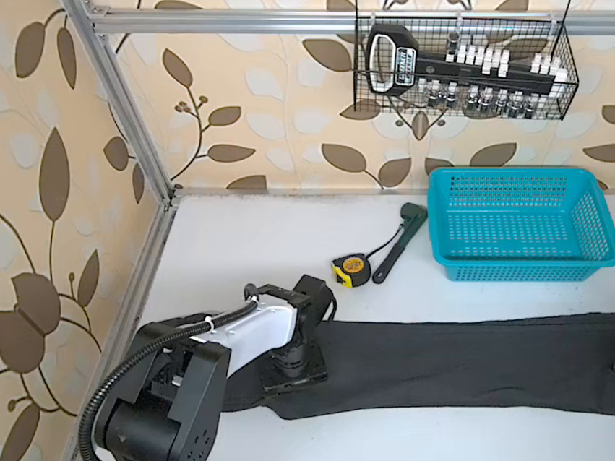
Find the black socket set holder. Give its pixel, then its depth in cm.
(450, 76), 87.2 cm
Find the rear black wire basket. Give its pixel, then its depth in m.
(425, 53), 0.858 m
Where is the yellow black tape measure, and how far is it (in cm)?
(351, 271), 105.8 cm
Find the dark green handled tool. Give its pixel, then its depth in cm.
(413, 214), 116.7 cm
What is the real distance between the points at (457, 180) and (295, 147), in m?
0.36
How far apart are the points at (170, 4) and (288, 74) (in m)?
0.23
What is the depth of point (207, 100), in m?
1.08
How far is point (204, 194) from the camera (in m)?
1.24
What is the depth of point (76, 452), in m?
0.91
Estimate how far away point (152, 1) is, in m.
0.93
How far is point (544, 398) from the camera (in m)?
0.88
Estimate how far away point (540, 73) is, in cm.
83.7
